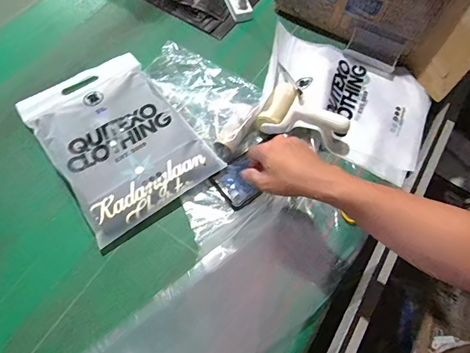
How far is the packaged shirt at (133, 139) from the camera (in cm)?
65.2
